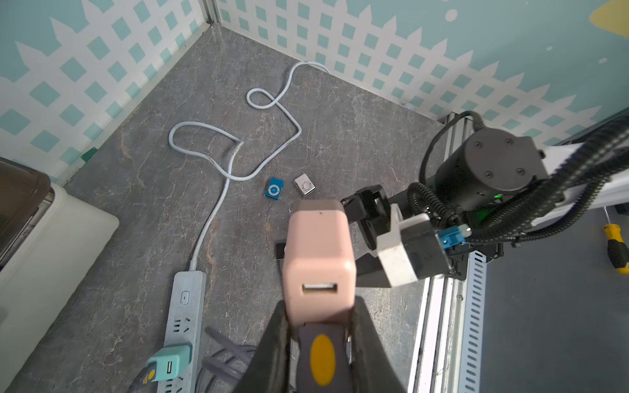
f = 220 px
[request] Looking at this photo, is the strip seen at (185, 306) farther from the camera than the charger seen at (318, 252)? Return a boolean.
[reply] true
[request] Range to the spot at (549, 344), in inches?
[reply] Looks like 16.9in.
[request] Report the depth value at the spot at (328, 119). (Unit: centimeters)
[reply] I'd estimate 54.9cm.
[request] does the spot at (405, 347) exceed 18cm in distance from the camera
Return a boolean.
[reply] true
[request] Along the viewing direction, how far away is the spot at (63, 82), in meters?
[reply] Roughly 0.389m.
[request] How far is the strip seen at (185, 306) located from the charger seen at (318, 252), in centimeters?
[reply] They're about 37.4cm apart.
